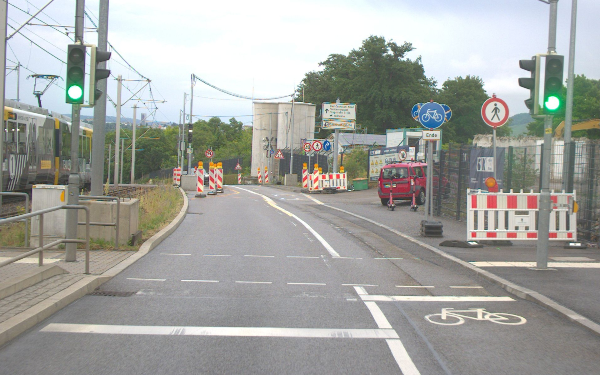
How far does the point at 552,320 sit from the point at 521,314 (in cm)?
53

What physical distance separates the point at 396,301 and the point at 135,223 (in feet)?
24.9

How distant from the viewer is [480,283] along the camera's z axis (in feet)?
47.6

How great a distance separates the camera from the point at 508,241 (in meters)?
21.0

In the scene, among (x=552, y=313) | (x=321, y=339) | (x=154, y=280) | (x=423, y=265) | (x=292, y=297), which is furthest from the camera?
(x=423, y=265)

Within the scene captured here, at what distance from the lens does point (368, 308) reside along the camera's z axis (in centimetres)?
1165

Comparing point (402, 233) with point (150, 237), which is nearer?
point (150, 237)

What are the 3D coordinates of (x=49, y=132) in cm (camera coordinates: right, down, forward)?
(-1007, -205, 4338)

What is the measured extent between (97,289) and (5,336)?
12.1ft

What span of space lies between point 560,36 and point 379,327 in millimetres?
6911

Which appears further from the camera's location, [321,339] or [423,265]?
[423,265]

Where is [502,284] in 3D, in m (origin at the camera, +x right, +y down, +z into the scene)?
(2.74, 1.34, 14.35)

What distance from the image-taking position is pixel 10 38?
34.0 metres

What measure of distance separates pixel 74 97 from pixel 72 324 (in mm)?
6283

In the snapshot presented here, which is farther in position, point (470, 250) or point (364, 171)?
point (364, 171)

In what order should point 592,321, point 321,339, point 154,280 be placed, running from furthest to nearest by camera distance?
point 154,280 > point 592,321 > point 321,339

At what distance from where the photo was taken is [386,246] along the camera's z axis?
20.8m

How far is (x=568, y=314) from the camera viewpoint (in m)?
10.9

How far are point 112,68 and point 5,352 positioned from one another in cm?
1135

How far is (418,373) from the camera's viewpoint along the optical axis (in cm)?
807

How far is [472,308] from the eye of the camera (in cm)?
1167

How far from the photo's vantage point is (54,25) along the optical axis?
112 ft

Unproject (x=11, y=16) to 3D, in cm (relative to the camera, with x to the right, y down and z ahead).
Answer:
(-909, -525, 3393)
